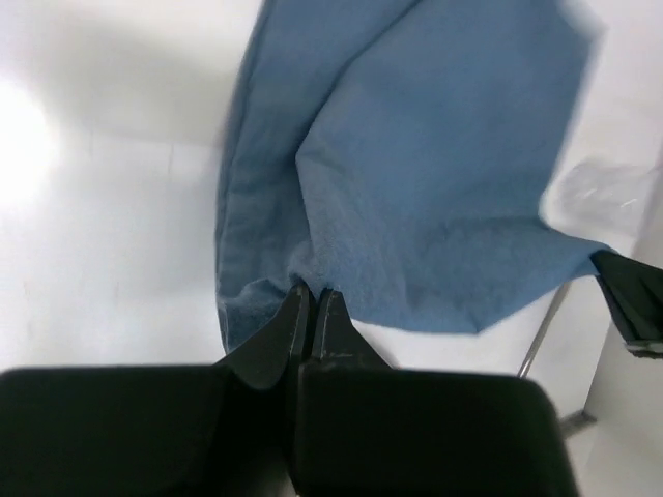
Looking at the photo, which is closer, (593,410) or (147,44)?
(147,44)

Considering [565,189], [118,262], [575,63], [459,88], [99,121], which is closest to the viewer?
[99,121]

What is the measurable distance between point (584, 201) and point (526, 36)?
25.7 centimetres

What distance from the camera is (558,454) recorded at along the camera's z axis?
0.101 feet

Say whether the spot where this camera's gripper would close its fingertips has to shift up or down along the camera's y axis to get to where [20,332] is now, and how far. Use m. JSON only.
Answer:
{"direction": "down", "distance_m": 0.031}

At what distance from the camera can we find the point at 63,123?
0.223 metres

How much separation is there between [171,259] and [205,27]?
14.8 centimetres

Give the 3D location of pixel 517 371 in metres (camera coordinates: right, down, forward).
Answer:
(0.263, 0.168, 0.572)

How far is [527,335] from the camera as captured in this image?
0.560 metres

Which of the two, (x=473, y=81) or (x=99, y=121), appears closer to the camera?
(x=99, y=121)

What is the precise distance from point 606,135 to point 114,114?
567 millimetres

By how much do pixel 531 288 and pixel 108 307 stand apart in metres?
0.334

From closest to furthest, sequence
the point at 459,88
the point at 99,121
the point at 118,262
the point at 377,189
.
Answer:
the point at 99,121 → the point at 118,262 → the point at 377,189 → the point at 459,88

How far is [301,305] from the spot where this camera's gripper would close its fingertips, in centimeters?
2.7

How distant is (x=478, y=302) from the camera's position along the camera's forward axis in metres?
0.355

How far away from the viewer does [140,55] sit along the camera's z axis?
0.761 ft

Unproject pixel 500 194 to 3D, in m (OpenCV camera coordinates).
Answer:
(0.177, -0.061, 0.423)

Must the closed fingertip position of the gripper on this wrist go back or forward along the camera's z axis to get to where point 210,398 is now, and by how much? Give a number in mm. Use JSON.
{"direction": "back", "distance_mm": 110}

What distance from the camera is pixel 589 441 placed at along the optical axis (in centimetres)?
78.9

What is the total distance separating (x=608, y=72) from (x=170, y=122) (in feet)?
1.684

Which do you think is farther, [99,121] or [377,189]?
[377,189]

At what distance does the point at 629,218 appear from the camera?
0.626m

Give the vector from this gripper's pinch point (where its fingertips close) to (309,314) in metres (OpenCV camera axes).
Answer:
(0.000, 0.001, -0.033)

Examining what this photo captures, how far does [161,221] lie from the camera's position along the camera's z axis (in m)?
0.264

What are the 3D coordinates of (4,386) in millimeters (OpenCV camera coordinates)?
(-27, 11, 34)

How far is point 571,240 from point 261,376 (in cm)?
38.1

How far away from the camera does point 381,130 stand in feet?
1.044
